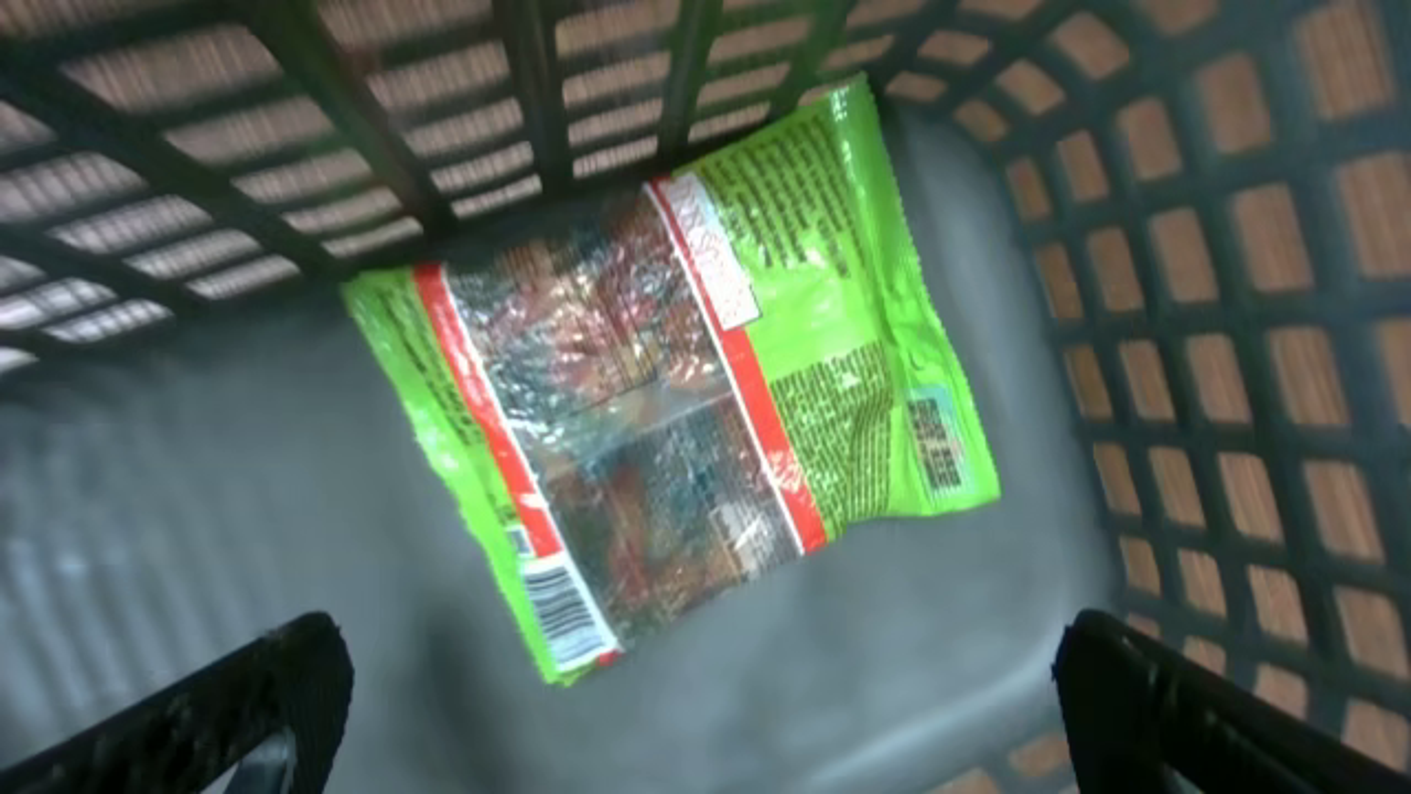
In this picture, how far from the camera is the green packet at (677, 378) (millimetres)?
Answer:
around 219 mm
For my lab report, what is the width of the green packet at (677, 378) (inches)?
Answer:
around 6 in
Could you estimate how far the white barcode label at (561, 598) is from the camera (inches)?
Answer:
around 9 in
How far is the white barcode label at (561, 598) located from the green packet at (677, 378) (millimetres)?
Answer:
around 76 mm
